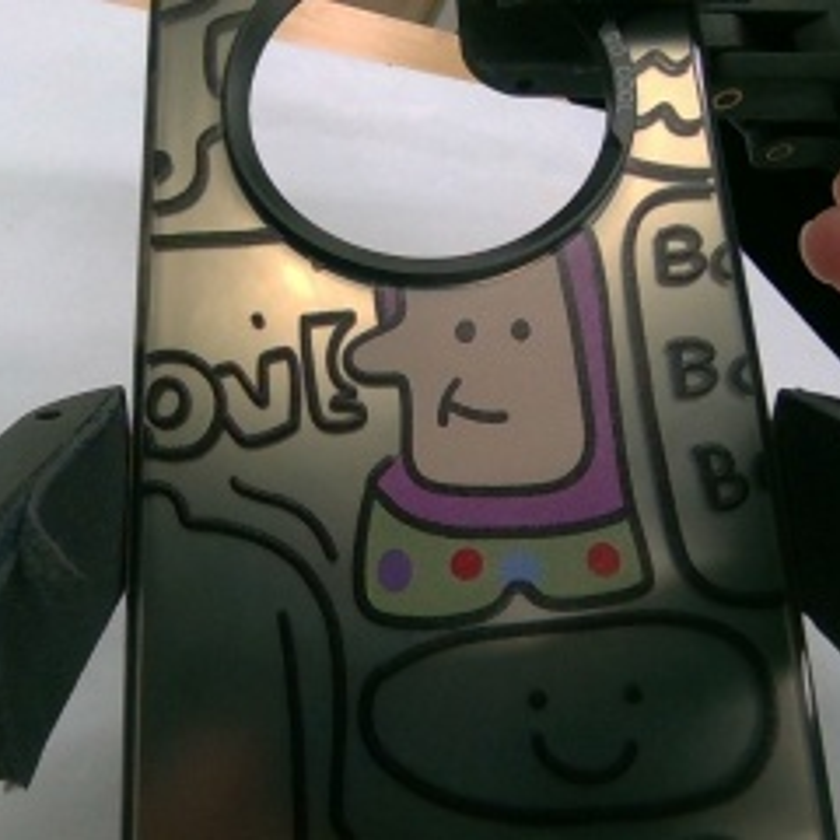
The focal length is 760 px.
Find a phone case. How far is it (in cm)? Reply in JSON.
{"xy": [467, 624], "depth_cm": 8.0}
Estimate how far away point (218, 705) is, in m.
0.080
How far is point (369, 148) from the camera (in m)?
0.328
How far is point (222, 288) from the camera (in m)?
0.090
